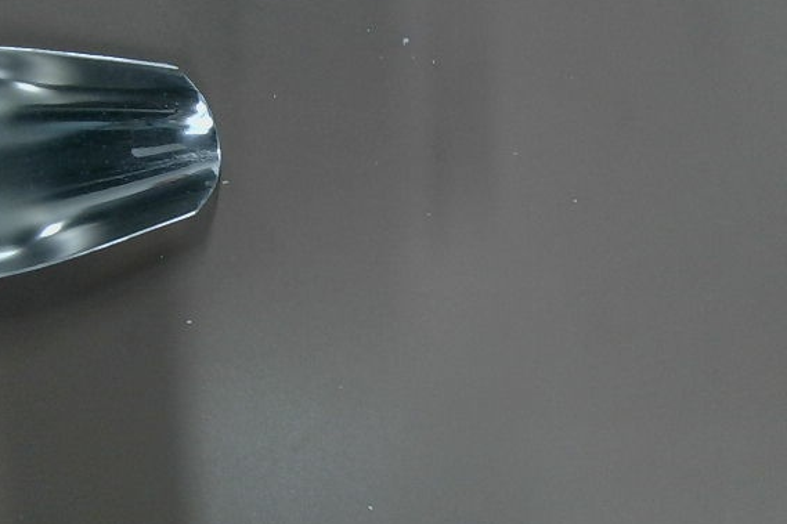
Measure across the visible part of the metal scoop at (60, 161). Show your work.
Actual size ~ 9.2 cm
Edge pixels: (60, 53), (60, 260)
Size in pixels = 260 - 53 = 207 px
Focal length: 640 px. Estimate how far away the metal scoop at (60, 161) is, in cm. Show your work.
Depth = focal length * actual size / size in pixels = 640 * 9.2 / 207 = 28.4 cm
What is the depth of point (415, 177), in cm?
32.6
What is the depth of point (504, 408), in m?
0.336
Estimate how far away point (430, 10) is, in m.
0.322
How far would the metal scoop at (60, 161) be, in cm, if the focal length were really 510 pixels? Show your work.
Depth = focal length * actual size / size in pixels = 510 * 9.2 / 207 = 22.7 cm
